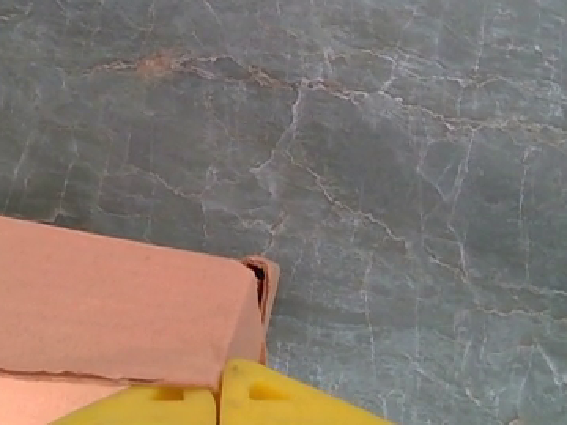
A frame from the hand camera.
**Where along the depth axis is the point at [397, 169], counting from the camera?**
0.249m

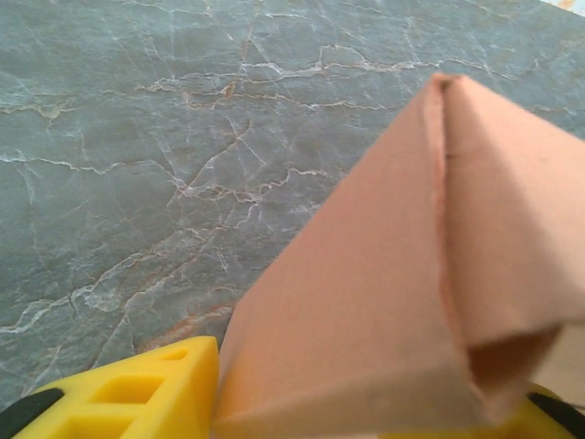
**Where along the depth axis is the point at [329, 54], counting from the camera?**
0.195m

